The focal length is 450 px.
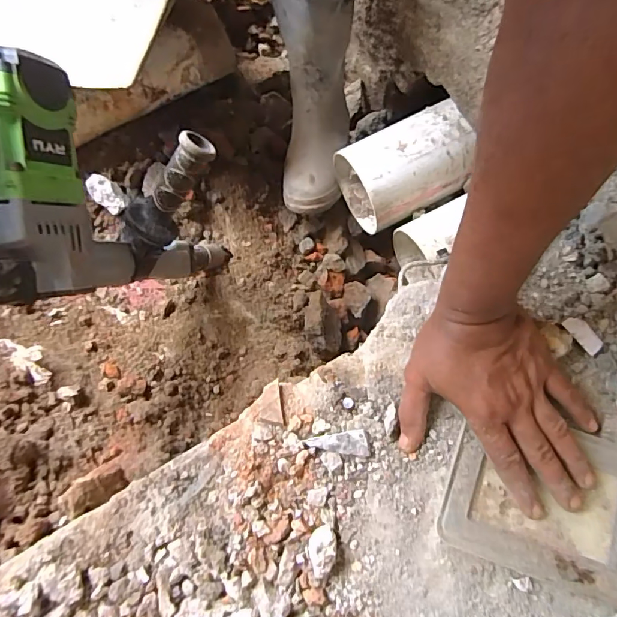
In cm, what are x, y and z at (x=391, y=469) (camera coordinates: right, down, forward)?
(6.8, 13.1, 36.5)

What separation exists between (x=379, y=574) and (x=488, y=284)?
0.25 metres

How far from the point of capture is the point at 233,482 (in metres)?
0.39

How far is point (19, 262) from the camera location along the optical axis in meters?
0.46

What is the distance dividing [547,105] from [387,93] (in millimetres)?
741

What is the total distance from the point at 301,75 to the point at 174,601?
0.69 metres

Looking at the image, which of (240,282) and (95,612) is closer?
(95,612)

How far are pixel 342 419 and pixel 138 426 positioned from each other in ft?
1.16

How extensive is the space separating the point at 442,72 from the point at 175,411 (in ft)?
2.04

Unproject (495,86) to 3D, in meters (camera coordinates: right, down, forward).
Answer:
(0.095, -0.112, 0.220)

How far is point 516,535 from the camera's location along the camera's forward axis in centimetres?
32.7

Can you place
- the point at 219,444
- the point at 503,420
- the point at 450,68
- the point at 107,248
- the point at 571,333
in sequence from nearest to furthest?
the point at 503,420 < the point at 571,333 < the point at 219,444 < the point at 107,248 < the point at 450,68

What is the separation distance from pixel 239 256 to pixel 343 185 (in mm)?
215

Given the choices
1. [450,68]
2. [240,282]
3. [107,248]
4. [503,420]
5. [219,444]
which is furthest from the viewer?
[240,282]

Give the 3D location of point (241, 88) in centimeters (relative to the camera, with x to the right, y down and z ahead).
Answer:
(-11.9, -40.0, 83.5)

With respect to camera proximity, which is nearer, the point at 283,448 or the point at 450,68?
the point at 283,448

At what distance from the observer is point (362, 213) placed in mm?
779

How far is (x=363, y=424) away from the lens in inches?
14.98

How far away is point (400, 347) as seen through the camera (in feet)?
1.27

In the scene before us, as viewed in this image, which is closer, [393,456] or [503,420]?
[503,420]

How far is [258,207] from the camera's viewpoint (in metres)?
0.81

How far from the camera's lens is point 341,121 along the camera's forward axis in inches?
30.85

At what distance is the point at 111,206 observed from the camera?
30.15 inches
